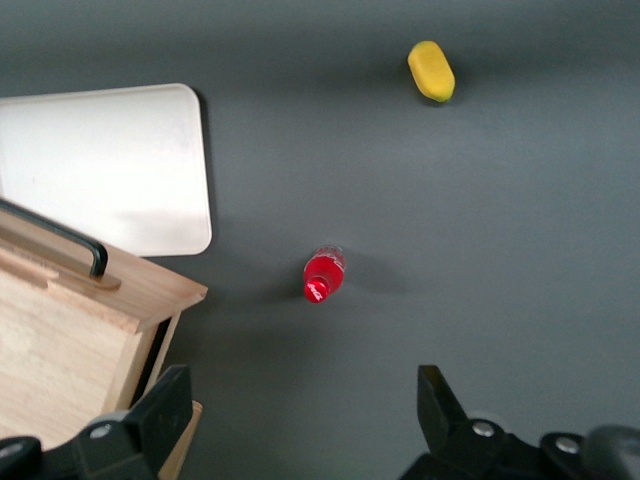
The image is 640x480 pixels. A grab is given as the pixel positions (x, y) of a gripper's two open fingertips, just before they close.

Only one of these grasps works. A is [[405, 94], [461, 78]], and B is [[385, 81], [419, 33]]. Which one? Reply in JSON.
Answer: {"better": "A", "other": "slips"}

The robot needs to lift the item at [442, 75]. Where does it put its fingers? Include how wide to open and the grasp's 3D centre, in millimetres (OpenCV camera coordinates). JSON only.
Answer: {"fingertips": [[414, 100], [438, 43]], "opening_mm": 86, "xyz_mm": [147, -244, 556]}

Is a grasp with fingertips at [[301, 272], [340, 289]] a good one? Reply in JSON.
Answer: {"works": true}

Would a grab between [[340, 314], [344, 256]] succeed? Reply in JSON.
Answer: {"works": false, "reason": "slips"}

